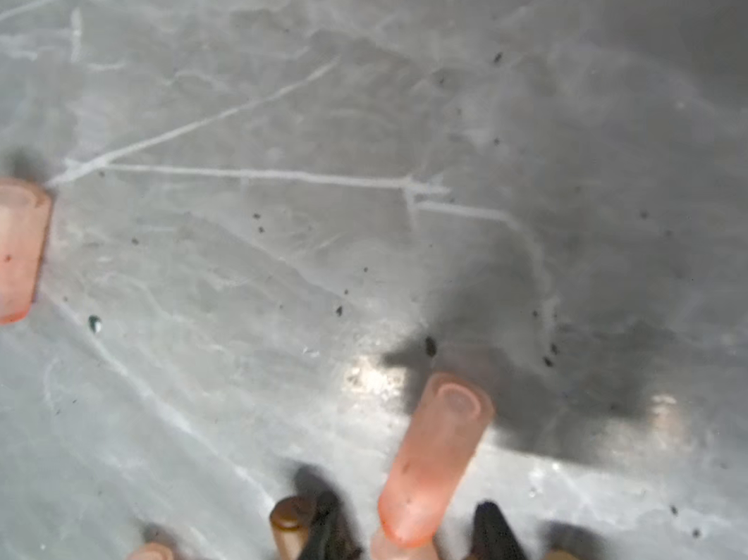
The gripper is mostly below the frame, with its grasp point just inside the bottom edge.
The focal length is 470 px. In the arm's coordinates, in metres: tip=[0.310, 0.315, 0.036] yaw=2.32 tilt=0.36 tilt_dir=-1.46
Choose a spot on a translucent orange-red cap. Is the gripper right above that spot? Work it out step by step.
Translucent orange-red cap: pixel (434, 456)
Going straight down, the gripper lands at: (409, 502)
Error right in the image ≈ 0.005 m
Error up in the image ≈ 0.009 m
Image right, in the arm's axes = (cos(yaw), sin(yaw)) = (cos(2.32), sin(2.32)) = (-0.681, 0.732)
Image up, in the arm's axes = (-sin(yaw), cos(yaw)) = (-0.732, -0.681)
Move = error right × image right + error up × image up = 0.005 × (-0.681, 0.732) + 0.009 × (-0.732, -0.681) = (-0.010, -0.002) m
Goal = tip + move = (0.310, 0.315) + (-0.010, -0.002) = (0.300, 0.313) m
Distance to move = √((-0.010)² + (-0.002)²) = 0.010 m
Lined up (within 0.02 m)? 0.010 < 0.02, so yes
